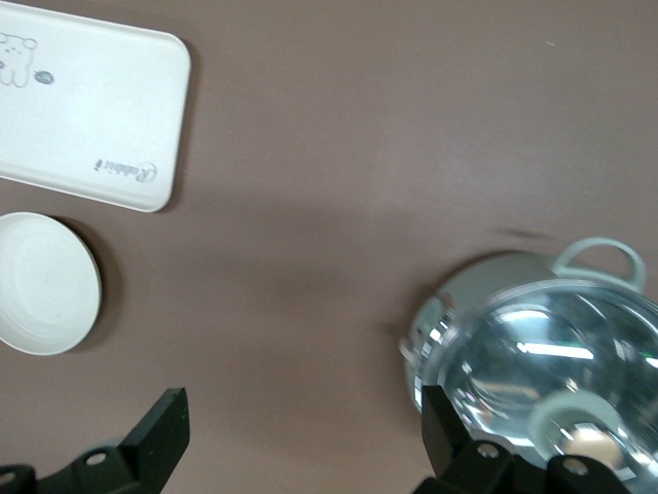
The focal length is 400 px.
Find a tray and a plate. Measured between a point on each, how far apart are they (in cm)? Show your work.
Tray: at (95, 90), depth ≈ 50.5 cm
Plate: at (48, 270), depth ≈ 55.0 cm
Difference across the image ≈ 25.0 cm
Depth difference = 55.0 − 50.5 = 4.5 cm
Distance = √(difference across the image² + depth difference²) = √(25.0² + 4.5²) = 25.4 cm
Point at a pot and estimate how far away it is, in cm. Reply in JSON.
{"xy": [538, 345], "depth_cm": 43.4}
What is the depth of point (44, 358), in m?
0.580
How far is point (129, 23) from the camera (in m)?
0.491
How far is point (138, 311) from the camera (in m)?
0.545
